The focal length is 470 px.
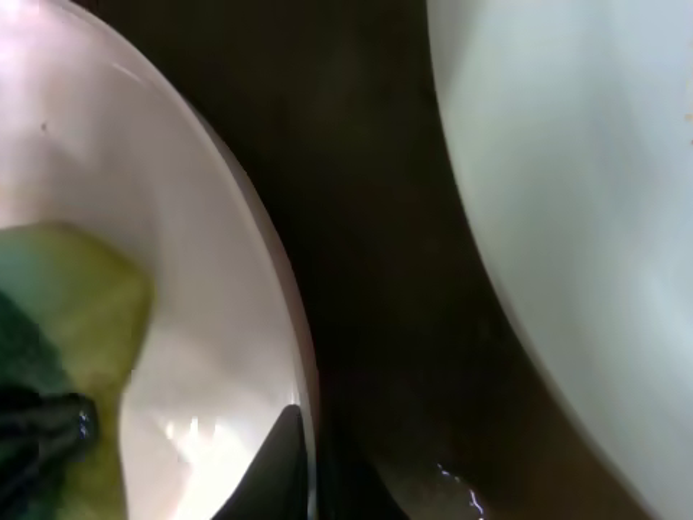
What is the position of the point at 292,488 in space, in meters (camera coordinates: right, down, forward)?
(-0.008, 0.032, 0.065)

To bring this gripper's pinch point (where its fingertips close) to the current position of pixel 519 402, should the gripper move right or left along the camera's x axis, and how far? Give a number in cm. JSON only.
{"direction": "right", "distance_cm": 3.9}

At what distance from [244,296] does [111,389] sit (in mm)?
54

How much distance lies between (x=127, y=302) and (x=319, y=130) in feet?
0.22

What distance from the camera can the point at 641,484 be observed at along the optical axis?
8.2cm

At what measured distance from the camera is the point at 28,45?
0.399ft

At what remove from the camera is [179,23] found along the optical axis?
0.353 ft

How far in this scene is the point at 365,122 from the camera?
0.308ft

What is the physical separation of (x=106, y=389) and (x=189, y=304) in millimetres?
39

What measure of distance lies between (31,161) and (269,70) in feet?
0.27

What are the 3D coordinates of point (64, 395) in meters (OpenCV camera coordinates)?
(-0.075, 0.036, 0.118)

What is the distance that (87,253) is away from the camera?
0.400ft

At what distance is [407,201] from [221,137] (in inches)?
1.82

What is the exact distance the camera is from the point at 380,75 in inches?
3.61

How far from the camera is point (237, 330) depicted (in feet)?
0.35

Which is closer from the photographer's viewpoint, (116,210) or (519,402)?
(519,402)

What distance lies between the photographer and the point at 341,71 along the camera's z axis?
9.4 centimetres

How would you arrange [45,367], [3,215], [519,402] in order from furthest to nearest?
[3,215], [45,367], [519,402]

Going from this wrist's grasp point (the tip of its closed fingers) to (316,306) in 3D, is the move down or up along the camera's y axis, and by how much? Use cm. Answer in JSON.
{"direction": "up", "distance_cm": 2.4}

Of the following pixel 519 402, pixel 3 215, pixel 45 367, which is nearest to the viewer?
pixel 519 402

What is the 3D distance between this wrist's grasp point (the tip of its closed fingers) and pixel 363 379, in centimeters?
1.5

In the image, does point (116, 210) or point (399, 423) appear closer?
point (399, 423)

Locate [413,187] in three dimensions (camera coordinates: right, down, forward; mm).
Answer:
(13, -14, 92)

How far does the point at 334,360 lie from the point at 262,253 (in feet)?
0.09

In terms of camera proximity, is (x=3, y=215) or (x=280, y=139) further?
(x=3, y=215)

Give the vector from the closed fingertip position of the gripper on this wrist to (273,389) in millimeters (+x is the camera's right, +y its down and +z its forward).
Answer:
(-9, -6, 9)

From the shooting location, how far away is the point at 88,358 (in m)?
0.12
